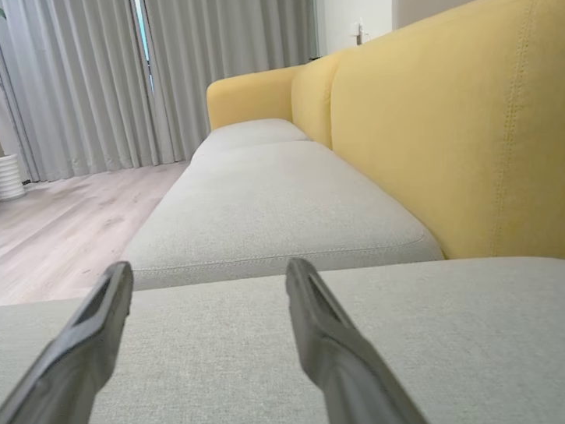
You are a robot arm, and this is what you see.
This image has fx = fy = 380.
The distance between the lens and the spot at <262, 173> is 1031 millimeters.
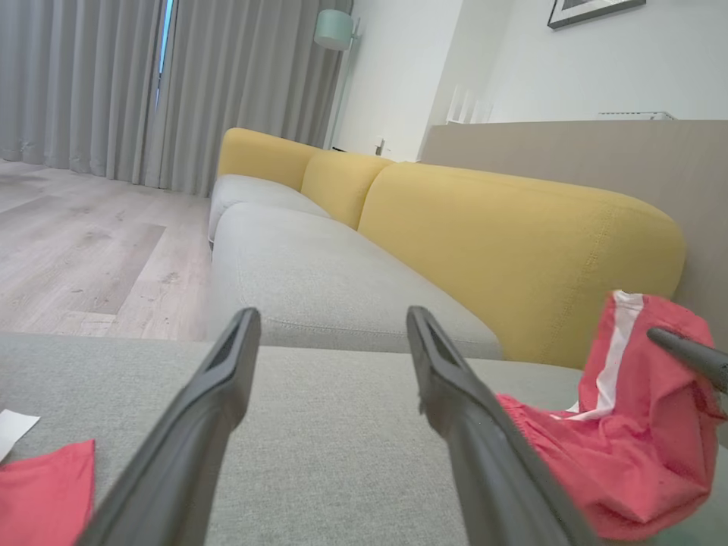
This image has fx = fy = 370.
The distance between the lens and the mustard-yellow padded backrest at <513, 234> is 891 millimeters.
